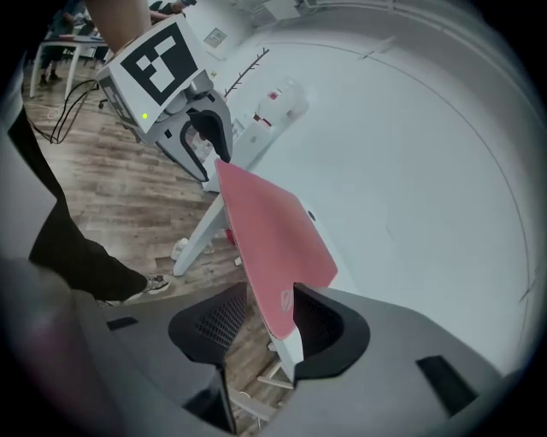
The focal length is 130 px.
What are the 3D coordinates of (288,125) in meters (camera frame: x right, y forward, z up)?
(0.143, 0.987, 0.821)

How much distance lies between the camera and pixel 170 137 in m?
0.099

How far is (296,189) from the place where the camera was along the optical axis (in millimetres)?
922

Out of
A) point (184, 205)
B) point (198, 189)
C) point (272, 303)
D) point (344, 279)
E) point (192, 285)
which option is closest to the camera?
point (272, 303)

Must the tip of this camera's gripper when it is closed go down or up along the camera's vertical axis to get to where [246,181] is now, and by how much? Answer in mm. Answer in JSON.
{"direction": "up", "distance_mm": 152}

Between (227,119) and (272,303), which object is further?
(272,303)

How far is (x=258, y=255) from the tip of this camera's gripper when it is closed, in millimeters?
110

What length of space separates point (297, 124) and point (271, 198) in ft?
3.073

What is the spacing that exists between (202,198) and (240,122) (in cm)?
76.6

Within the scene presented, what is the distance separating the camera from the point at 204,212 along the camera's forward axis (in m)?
1.078

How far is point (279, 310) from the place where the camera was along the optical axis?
171mm

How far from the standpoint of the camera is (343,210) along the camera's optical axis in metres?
0.723

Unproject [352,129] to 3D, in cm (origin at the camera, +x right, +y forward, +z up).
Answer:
(54.0, 68.4, 59.9)

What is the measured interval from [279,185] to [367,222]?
68.0 cm

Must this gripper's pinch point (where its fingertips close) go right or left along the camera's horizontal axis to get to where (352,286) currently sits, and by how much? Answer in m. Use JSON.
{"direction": "right", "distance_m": 0.372}

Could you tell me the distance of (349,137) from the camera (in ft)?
2.290

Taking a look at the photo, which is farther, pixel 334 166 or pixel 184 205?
pixel 184 205

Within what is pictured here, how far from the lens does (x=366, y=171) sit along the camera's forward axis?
64.8cm

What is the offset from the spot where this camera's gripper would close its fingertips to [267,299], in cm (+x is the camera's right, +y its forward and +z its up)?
(0.1, 6.5, -6.6)

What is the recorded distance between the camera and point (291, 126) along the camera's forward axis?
3.189 feet

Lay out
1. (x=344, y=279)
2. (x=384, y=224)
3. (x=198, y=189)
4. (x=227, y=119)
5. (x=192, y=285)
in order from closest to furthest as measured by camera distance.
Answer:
(x=227, y=119)
(x=344, y=279)
(x=384, y=224)
(x=192, y=285)
(x=198, y=189)

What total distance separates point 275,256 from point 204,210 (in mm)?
1061

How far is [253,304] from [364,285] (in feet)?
2.554

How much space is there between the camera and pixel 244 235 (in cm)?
21.8

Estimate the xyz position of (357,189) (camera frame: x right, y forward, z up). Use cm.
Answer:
(50.8, 67.7, 17.4)

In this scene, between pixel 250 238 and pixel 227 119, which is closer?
pixel 227 119

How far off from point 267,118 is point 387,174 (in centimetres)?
96.3
